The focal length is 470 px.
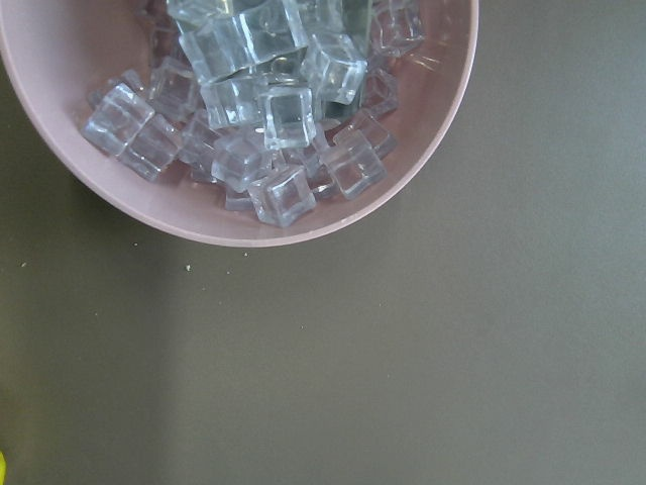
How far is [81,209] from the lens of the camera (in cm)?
28.9

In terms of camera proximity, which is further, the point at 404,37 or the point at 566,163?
the point at 566,163

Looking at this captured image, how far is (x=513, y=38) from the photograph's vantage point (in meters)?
0.31

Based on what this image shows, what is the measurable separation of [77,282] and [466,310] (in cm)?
25.9

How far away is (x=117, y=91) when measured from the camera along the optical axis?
0.728 feet

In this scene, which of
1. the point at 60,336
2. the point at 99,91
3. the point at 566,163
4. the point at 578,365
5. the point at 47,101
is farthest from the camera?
the point at 578,365

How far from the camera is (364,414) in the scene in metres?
0.33

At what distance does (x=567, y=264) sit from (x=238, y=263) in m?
0.23

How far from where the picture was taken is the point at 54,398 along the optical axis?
0.30 metres

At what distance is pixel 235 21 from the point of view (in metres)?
0.20

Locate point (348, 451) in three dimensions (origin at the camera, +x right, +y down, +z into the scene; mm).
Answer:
(17, 149, 332)

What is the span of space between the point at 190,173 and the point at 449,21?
0.510 feet

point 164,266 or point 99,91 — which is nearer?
point 99,91

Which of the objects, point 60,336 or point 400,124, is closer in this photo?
point 400,124

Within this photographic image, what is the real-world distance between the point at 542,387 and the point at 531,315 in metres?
0.06

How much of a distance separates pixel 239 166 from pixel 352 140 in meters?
0.06

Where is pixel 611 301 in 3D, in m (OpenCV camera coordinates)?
(0.209, 0.044, 0.340)

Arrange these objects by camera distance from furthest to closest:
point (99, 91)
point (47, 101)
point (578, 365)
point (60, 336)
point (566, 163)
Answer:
1. point (578, 365)
2. point (566, 163)
3. point (60, 336)
4. point (99, 91)
5. point (47, 101)

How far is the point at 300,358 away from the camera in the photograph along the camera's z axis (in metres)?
0.32

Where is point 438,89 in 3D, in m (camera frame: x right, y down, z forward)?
(0.055, -0.073, 0.226)

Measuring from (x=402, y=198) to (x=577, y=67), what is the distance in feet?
0.49

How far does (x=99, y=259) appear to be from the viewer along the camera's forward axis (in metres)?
0.29

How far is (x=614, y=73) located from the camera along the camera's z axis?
317mm
